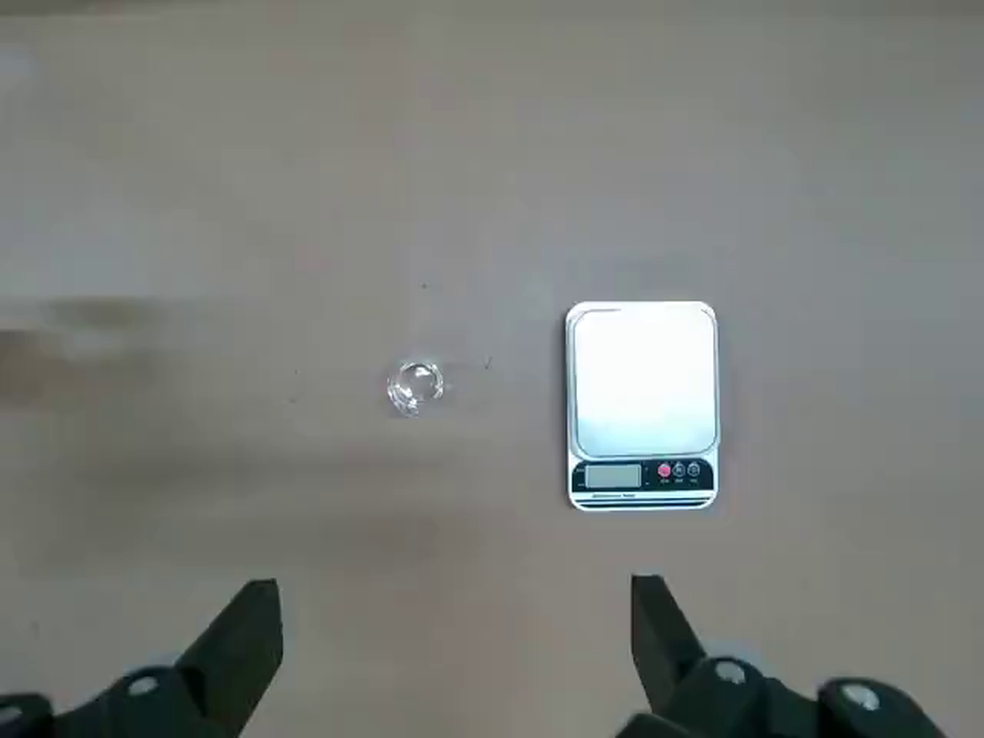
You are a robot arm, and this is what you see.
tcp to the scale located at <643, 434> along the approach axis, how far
~410 mm.
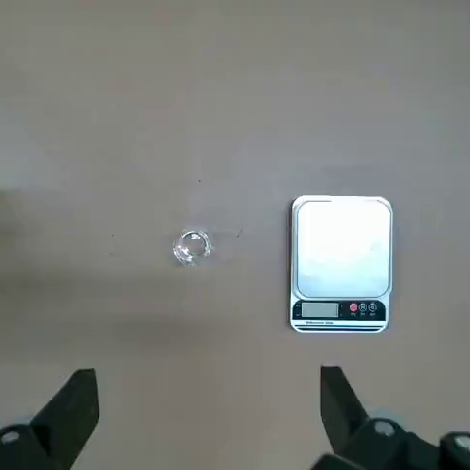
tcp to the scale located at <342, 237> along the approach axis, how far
~394 mm.
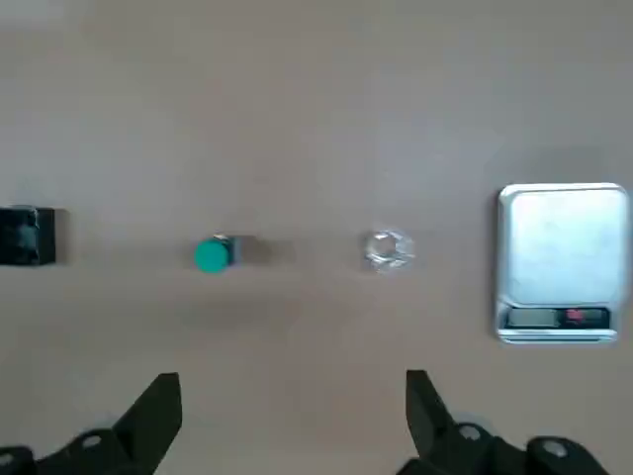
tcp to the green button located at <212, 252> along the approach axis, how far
~286 mm.
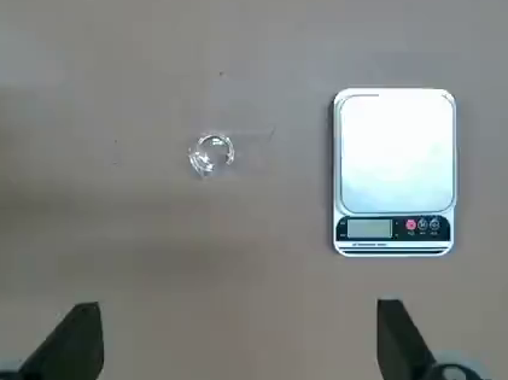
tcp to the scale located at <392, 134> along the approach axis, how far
~400 mm.
